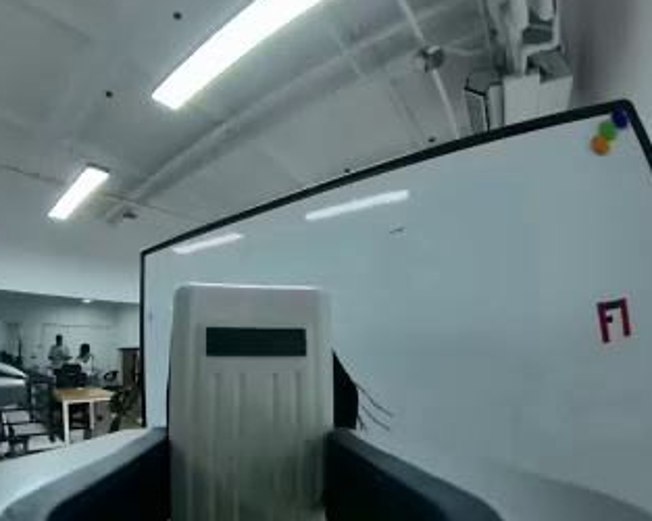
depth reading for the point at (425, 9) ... 2.00 m
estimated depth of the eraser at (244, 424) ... 0.09 m
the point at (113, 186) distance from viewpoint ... 3.70 m
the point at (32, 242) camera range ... 3.35 m
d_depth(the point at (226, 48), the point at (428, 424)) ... 0.94 m
